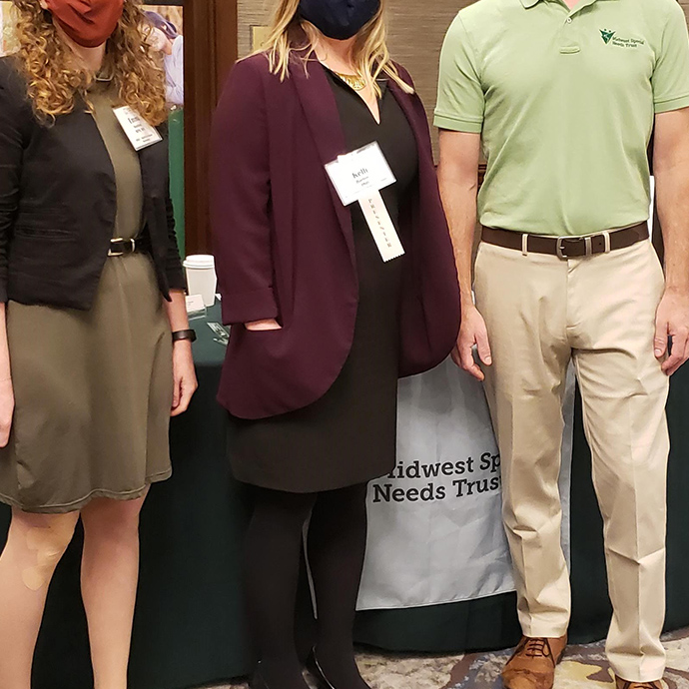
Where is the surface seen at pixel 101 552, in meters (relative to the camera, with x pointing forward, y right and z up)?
(1.92, -0.44, -0.38)

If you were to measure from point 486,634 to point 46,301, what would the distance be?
4.22 ft

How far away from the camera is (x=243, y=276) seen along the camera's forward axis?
1808 mm

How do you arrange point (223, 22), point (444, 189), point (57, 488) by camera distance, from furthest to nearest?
point (223, 22) → point (444, 189) → point (57, 488)

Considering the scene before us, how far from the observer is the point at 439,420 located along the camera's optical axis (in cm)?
223

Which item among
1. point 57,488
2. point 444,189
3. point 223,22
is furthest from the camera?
point 223,22

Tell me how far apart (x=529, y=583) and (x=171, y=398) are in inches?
34.5

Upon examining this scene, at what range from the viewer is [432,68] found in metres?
4.05

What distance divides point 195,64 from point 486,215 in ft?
7.28

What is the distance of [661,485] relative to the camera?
205 cm

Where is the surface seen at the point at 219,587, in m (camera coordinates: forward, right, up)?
(2.18, -0.26, -0.50)

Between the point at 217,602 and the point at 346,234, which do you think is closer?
the point at 346,234

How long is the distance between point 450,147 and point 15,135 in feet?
2.68

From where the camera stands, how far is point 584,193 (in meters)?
1.95

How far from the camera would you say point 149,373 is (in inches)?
71.8

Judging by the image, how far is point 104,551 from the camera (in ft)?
6.30

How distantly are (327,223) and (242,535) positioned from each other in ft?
2.36

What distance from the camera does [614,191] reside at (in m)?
1.95

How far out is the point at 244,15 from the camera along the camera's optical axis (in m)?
3.89

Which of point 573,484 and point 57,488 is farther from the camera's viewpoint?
point 573,484

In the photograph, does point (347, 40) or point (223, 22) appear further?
point (223, 22)

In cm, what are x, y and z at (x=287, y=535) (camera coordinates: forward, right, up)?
(200, -11, -36)

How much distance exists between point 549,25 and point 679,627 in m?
1.47
